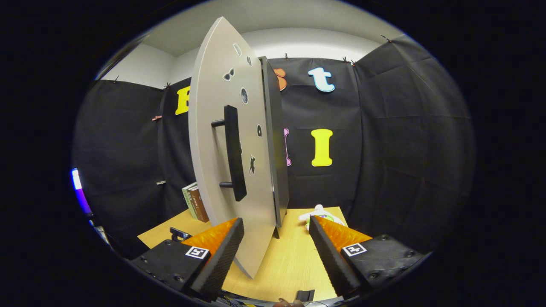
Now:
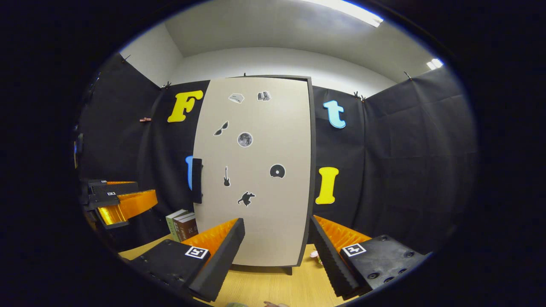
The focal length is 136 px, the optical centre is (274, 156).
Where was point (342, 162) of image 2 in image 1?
[335, 123]
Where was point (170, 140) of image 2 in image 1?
[181, 128]
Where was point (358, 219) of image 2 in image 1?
[362, 182]
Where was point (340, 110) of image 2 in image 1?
[327, 75]
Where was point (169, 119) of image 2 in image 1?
[176, 112]
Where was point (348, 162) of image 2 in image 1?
[343, 123]
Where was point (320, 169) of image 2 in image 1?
[312, 132]
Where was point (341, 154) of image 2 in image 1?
[334, 115]
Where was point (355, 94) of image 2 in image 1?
[344, 59]
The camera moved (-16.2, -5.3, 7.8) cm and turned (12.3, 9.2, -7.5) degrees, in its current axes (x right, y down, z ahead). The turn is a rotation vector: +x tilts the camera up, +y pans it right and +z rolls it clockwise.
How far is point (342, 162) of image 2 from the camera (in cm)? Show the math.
Same point in image 1: (335, 123)
Lens distortion: too large to triangulate
Depth ~ 84.7 cm
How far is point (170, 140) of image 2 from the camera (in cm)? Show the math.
Same point in image 1: (181, 128)
Lens distortion: too large to triangulate
Depth ~ 77.9 cm
